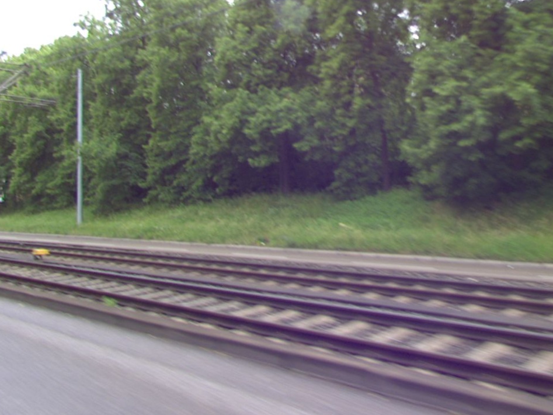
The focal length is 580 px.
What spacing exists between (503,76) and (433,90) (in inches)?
104

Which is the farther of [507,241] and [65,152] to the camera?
[65,152]

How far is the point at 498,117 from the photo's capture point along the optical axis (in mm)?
20261

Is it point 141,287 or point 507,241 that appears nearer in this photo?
point 141,287

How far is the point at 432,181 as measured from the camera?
918 inches

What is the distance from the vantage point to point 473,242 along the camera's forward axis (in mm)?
19374

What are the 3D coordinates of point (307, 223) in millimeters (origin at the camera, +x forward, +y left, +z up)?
(27458, -1504, -726)

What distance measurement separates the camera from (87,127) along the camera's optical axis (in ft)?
154

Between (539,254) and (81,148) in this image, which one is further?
(81,148)

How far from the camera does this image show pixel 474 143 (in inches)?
773

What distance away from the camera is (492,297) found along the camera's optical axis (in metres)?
9.86

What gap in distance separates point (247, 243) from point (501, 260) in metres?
12.7

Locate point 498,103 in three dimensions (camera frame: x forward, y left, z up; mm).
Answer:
(20375, -8075, 3641)

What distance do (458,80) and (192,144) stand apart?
18.5 metres

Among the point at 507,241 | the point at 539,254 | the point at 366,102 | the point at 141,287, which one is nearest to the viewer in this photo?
the point at 141,287

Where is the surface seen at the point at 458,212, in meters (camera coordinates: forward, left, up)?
(23.01, -7.40, -0.20)

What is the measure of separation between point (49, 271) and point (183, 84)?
2388 centimetres

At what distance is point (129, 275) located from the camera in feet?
45.6

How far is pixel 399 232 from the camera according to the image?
2254 centimetres

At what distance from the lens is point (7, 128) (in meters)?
56.5

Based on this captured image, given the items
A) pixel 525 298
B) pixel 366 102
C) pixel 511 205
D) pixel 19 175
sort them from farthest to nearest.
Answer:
1. pixel 19 175
2. pixel 366 102
3. pixel 511 205
4. pixel 525 298

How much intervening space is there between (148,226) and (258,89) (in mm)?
10219

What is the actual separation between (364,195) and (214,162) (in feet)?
33.8
